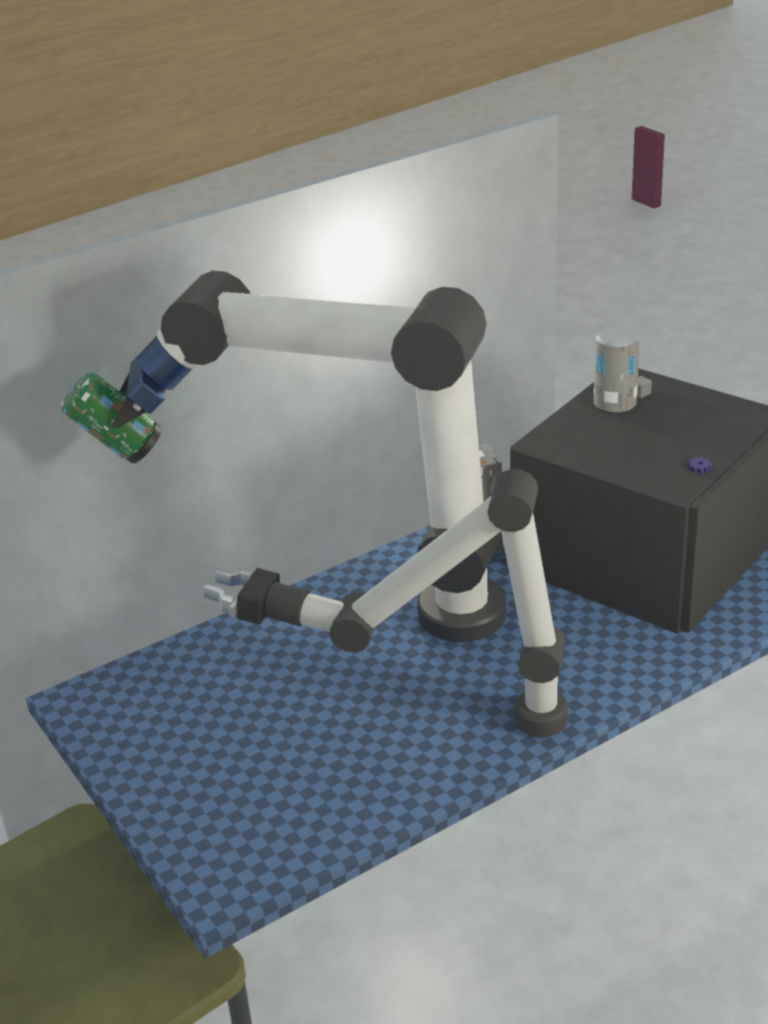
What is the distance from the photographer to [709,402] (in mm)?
2273

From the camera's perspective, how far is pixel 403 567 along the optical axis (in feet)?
6.188

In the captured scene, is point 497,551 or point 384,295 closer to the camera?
point 497,551

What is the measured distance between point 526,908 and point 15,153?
11.857 feet

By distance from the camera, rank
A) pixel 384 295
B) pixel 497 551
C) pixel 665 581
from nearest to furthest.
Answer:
pixel 665 581 < pixel 497 551 < pixel 384 295

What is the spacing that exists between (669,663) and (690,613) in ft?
0.279

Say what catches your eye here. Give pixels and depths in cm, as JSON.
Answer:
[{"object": "gear", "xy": [699, 465], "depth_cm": 210.6}, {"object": "can", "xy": [616, 369], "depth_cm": 221.3}]

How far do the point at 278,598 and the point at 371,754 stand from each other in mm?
249

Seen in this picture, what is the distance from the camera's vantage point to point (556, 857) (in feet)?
8.722

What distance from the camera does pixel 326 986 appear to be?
96.36 inches

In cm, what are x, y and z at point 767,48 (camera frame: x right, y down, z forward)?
(176.3, -213.0, 667.4)

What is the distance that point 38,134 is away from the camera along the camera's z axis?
5185 millimetres

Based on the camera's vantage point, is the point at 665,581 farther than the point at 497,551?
No

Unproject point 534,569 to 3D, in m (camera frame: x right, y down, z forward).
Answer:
(0.192, 0.073, 1.851)

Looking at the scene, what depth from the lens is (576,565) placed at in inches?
87.30

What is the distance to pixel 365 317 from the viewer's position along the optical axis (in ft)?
6.501

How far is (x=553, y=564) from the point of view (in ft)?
7.374

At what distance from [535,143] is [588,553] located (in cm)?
85.8
